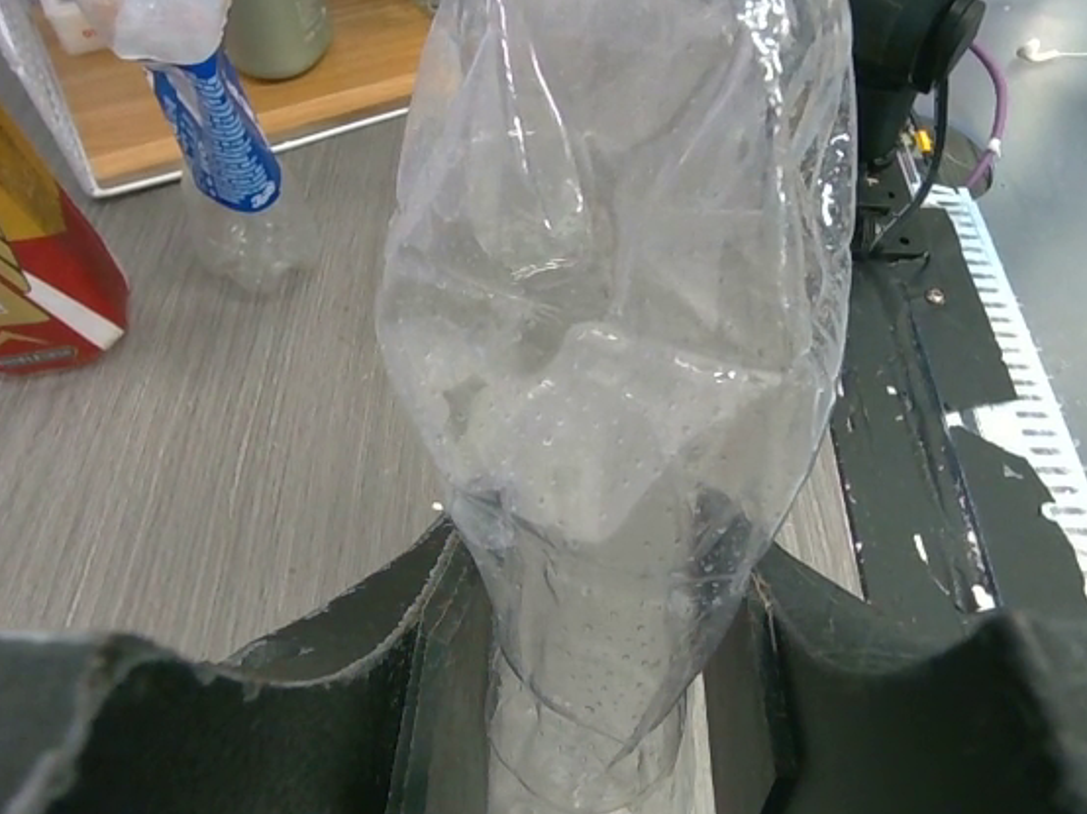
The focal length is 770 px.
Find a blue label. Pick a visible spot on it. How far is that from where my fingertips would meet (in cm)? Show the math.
Where the fingertips would meet: at (600, 506), depth ≈ 14.9 cm
Blue label: at (234, 167), depth ≈ 32.8 cm
Forward = object depth - fingertip depth = 32.8 - 14.9 = 17.9 cm
Right of the fingertips ≈ -16.1 cm
Down from the fingertips ≈ -12.3 cm
Straight-line distance = √(forward² + right² + down²) = √(17.9² + (-16.1)² + (-12.3)²) = 27.0 cm
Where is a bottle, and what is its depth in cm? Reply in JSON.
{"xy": [277, 36], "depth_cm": 45.5}
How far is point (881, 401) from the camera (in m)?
0.400
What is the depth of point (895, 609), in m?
0.339
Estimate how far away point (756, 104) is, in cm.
8.6
